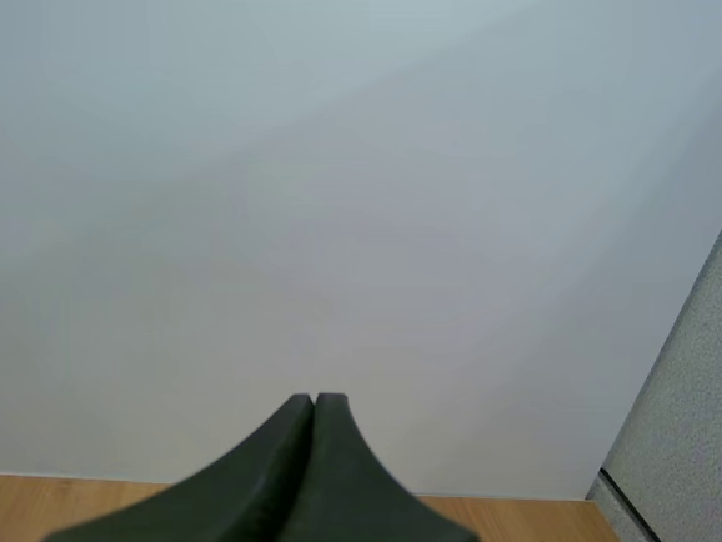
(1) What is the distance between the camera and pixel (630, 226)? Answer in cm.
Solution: Around 40.5 centimeters
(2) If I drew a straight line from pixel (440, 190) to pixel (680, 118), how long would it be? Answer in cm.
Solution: Around 19.9 centimeters
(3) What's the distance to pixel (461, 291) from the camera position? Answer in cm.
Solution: Around 40.7 centimeters
